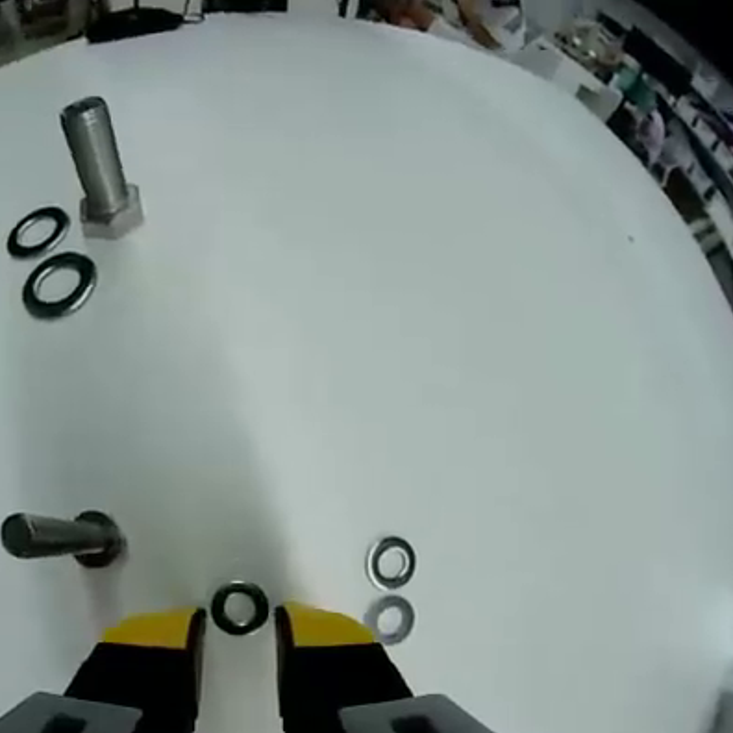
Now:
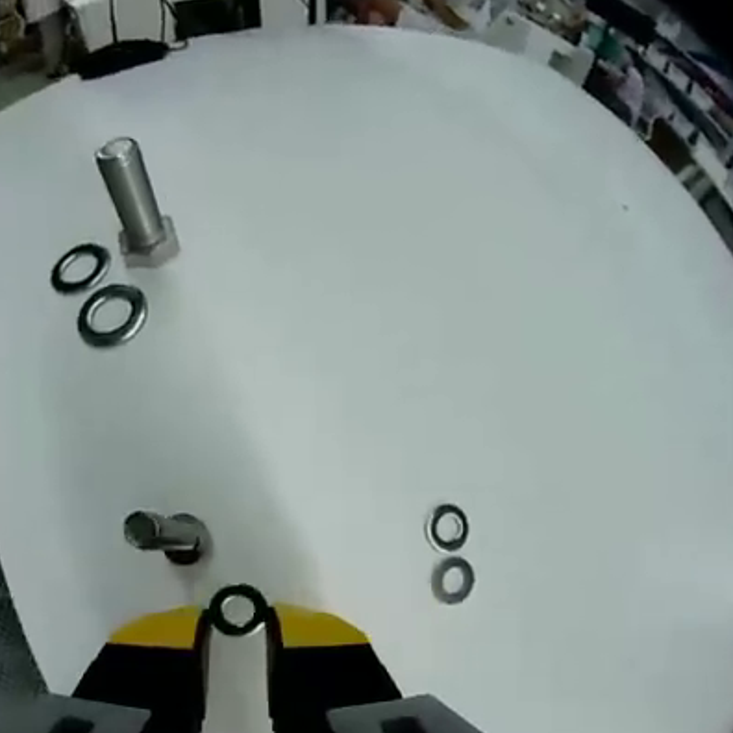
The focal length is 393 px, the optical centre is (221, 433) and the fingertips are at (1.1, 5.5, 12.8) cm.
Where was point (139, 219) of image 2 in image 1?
[100, 184]
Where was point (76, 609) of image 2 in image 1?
out of view
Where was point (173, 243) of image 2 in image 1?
[136, 213]
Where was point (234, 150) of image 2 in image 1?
[223, 126]
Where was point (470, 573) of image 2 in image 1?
[410, 614]
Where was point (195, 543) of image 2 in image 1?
[105, 545]
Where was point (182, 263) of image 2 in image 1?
[143, 236]
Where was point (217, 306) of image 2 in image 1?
[171, 285]
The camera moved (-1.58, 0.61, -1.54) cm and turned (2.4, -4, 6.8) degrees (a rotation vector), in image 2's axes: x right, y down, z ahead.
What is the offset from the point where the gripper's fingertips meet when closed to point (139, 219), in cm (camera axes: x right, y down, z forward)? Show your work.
Match in image 1: (100, 184)
Lens distortion: too large to triangulate
Depth ≈ 16.4 cm
Right of the camera ≈ -3.9 cm
Down from the camera ≈ -10.2 cm
From the fingertips = (right, down, depth) - fingertips = (-3.9, -10.2, 16.4) - (1.1, 5.5, 12.8) = (-5.0, -15.7, 3.6) cm
Between the fingers? no
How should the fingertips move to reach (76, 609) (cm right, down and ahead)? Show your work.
Match in image 1: out of view, so can't triangulate
Depth ≈ 14.6 cm
Right of the camera ≈ -6.1 cm
Down from the camera ≈ 7.5 cm
From the fingertips = (right, down, depth) - fingertips = (-6.1, 7.5, 14.6) - (1.1, 5.5, 12.8) = (-7.2, 2.0, 1.8) cm
Between the fingers? no
